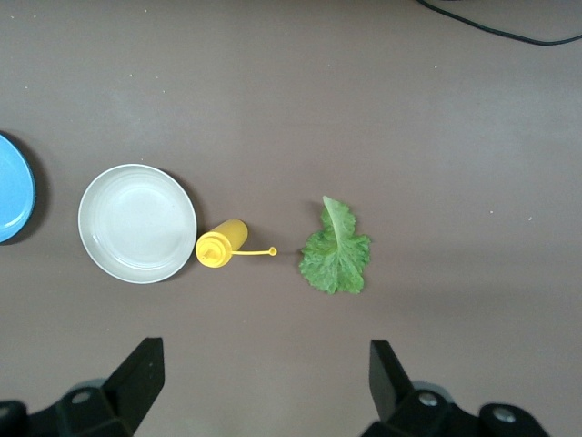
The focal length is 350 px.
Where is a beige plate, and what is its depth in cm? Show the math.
Pixel: (136, 223)
Opposite edges: (137, 164), (137, 283)
Span in the image = 283 - 164 = 119 px
Actual span ≈ 19.9 cm
Distance from the camera = focal length · actual span / span in the image = 350 · 19.9 / 119 = 58.5 cm
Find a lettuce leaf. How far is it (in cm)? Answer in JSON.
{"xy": [336, 251], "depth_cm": 57.4}
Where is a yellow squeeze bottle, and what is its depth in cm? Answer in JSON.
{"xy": [221, 246], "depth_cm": 44.5}
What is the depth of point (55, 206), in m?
0.598
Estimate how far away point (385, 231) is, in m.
0.588
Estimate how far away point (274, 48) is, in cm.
55.0
